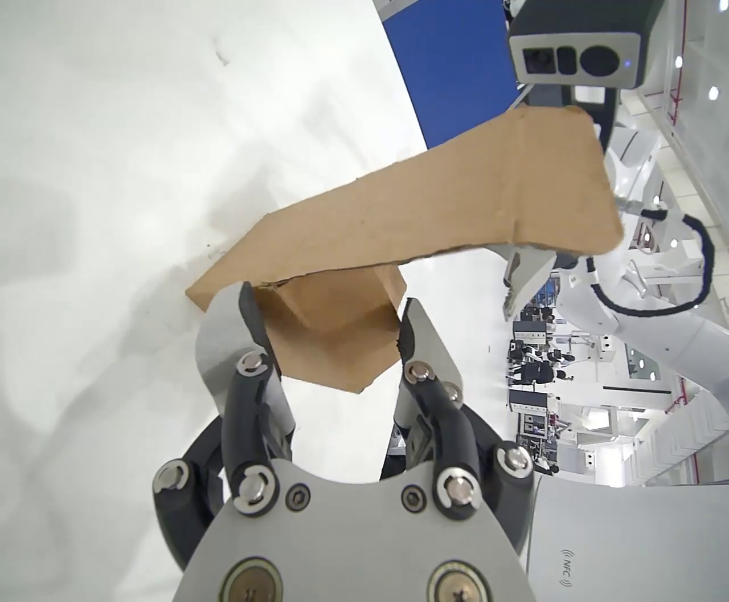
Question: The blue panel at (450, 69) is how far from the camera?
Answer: approx. 746 millimetres

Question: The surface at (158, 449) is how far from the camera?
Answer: approx. 135 millimetres

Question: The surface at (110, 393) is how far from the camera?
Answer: approx. 120 millimetres

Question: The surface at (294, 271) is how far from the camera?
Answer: approx. 117 millimetres

